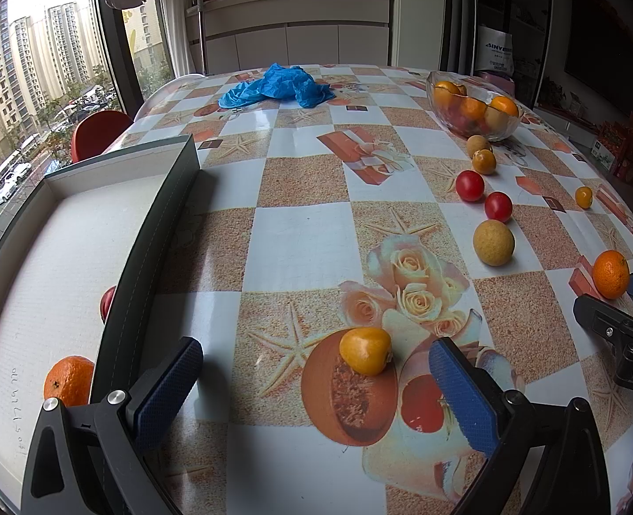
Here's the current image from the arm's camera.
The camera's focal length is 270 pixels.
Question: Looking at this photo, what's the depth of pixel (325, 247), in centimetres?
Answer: 15.5 centimetres

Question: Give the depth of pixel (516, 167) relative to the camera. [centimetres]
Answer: 21.8 centimetres

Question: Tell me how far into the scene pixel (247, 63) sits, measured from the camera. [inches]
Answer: 48.9 inches

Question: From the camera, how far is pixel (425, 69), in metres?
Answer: 1.172 metres

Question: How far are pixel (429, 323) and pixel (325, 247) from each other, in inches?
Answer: 2.8 inches

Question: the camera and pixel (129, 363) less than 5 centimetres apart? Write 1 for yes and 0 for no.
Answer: 0

